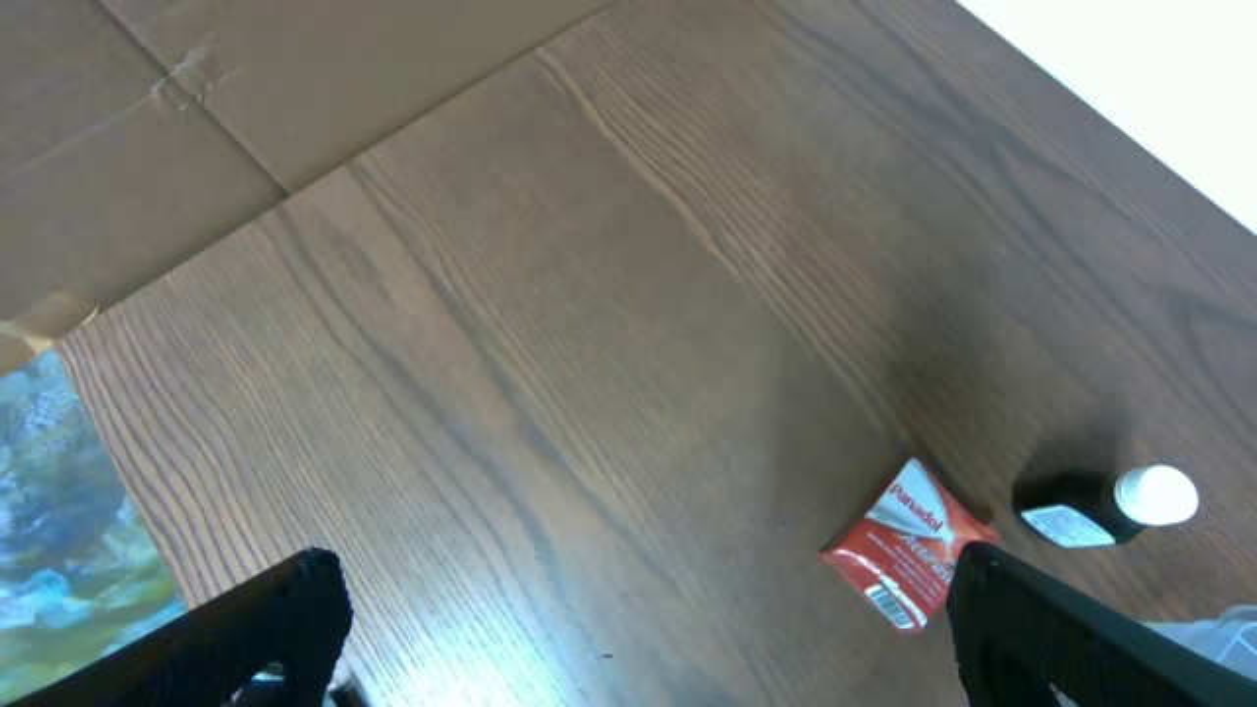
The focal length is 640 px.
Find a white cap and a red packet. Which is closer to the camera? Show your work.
White cap: at (1153, 489), depth ≈ 33.1 cm
Red packet: at (896, 552), depth ≈ 39.5 cm
Comparison: 33.1 < 39.5
Answer: white cap
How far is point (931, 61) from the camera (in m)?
0.570
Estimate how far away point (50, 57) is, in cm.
58.5
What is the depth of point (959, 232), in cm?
51.0
